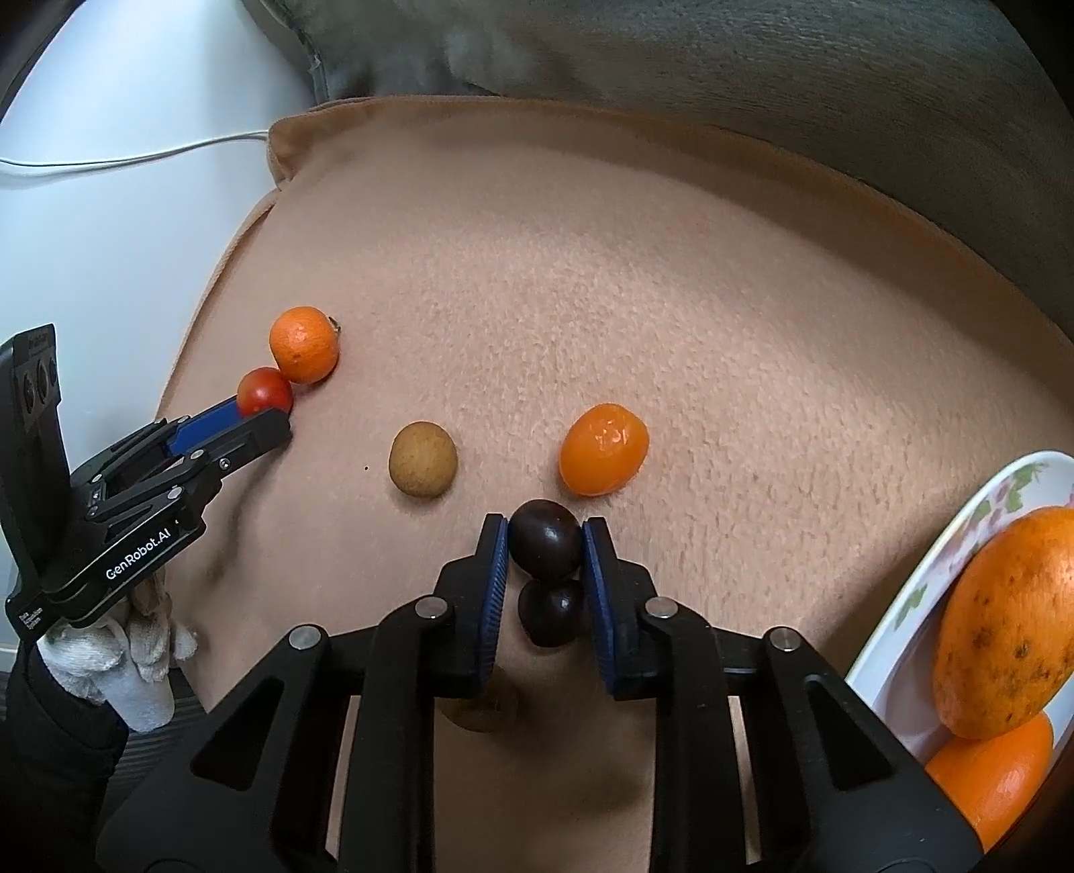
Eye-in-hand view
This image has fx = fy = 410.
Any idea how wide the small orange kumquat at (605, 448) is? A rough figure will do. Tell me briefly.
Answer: The small orange kumquat at (605, 448) measures 0.03 m across.
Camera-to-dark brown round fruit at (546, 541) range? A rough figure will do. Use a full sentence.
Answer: The distance from the camera to the dark brown round fruit at (546, 541) is 0.11 m.
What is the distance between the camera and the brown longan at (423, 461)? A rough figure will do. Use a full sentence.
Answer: The estimated depth of the brown longan at (423, 461) from the camera is 0.13 m.
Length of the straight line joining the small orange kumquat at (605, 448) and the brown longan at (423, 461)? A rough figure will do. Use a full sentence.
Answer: The straight-line distance between the small orange kumquat at (605, 448) and the brown longan at (423, 461) is 0.06 m.
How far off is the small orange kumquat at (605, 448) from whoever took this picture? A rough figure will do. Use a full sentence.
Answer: Looking through the camera, the small orange kumquat at (605, 448) is about 0.11 m away.
